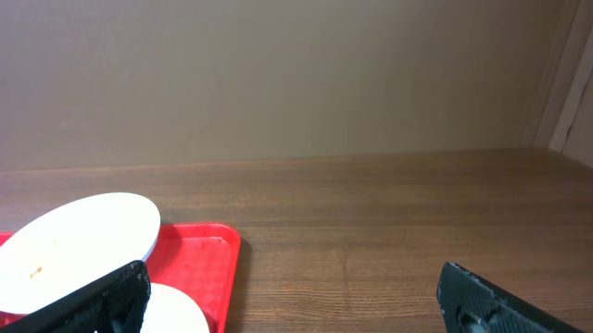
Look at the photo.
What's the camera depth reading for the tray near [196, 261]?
0.360 metres.
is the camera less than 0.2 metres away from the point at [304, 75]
Nope.
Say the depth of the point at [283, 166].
0.597 metres.
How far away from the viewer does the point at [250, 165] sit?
0.611 metres.
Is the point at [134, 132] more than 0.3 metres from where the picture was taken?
Yep.
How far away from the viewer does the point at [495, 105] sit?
0.597 metres.
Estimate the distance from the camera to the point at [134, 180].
0.565 metres.
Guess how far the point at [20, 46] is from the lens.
0.523 metres.
